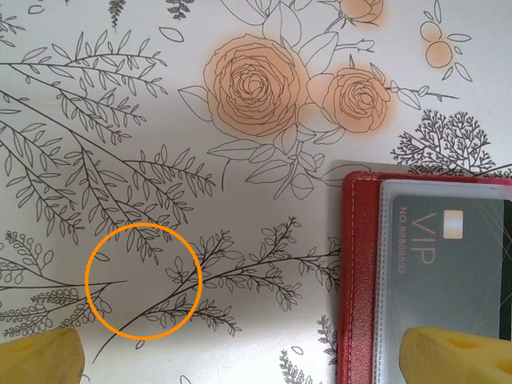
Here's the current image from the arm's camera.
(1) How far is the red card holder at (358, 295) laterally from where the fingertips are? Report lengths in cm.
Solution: 3.9 right
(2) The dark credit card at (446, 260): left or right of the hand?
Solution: right
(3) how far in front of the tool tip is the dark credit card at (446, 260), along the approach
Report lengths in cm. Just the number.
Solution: 4.2
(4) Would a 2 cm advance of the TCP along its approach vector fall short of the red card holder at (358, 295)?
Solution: yes
